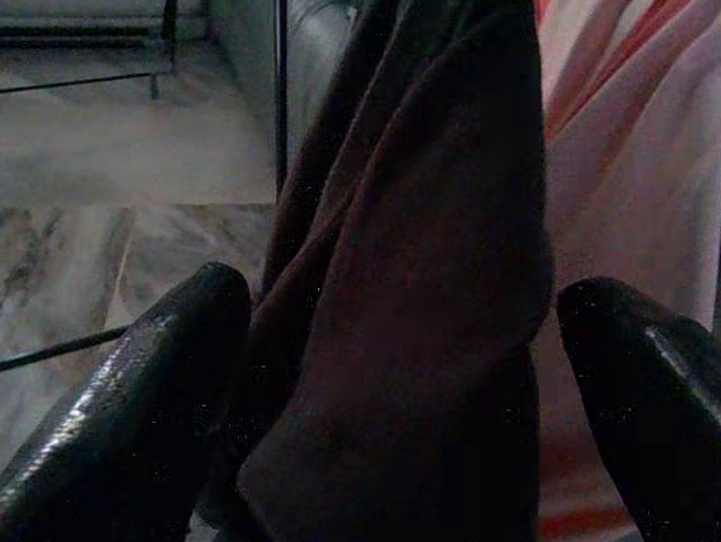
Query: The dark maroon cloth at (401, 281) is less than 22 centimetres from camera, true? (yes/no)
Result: yes
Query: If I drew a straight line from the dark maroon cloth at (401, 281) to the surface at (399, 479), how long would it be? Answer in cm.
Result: about 3.5 centimetres
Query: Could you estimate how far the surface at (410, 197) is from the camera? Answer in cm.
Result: about 9.3 centimetres
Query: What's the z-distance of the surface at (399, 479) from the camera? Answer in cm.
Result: about 8.7 centimetres
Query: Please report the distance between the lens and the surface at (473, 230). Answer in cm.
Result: about 8.7 centimetres
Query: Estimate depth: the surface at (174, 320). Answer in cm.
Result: about 7.3 centimetres
